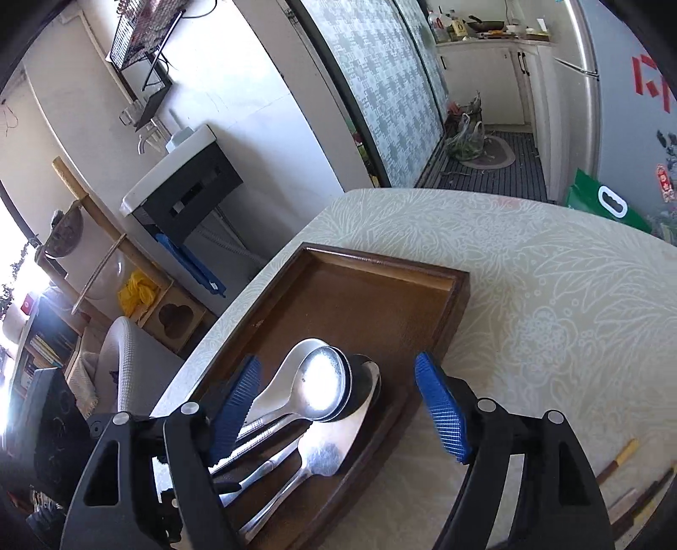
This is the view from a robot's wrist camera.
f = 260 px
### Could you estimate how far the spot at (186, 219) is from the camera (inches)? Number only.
28.3

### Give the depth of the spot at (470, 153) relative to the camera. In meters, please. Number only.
1.265

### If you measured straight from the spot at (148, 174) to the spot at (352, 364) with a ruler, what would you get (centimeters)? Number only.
78.3

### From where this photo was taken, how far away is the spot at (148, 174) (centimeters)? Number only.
55.9

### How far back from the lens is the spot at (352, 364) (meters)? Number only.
0.164

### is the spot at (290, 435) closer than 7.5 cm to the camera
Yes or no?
No.

